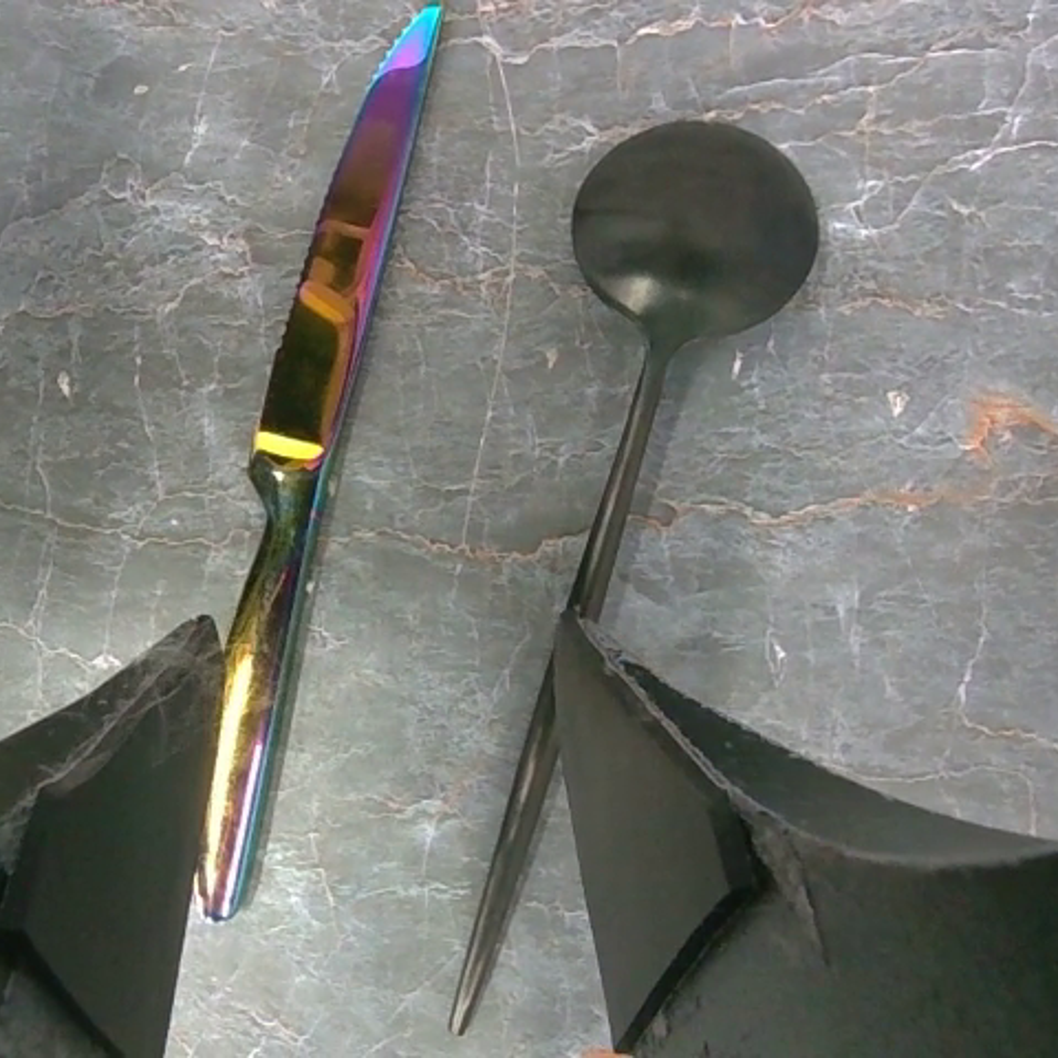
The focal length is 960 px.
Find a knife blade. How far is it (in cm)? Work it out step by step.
Location: (327, 329)
Opposite edges: (251, 446), (333, 464)
Size in the image = √((333 - 251)² + (464 - 446)²) = 84 px
Actual size ≈ 2.0 cm
Depth = focal length × actual size / size in the image = 960 × 2.0 / 84 = 22.9 cm
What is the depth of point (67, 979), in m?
0.080
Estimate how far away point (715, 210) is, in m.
0.189
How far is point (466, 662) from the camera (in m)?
0.215
